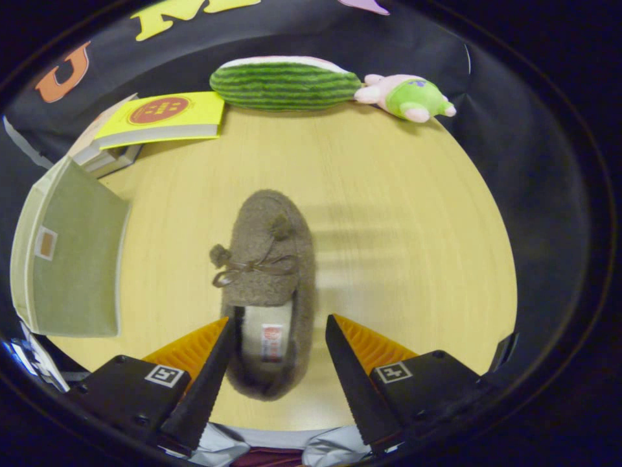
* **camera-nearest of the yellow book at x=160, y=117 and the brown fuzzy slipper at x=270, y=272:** The brown fuzzy slipper.
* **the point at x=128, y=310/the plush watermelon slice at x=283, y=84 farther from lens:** The plush watermelon slice at x=283, y=84.
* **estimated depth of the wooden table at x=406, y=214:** 9.9 inches.
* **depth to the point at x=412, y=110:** 10.5 inches.
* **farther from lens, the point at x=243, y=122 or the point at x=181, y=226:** The point at x=243, y=122.
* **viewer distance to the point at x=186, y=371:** 2.4 inches.
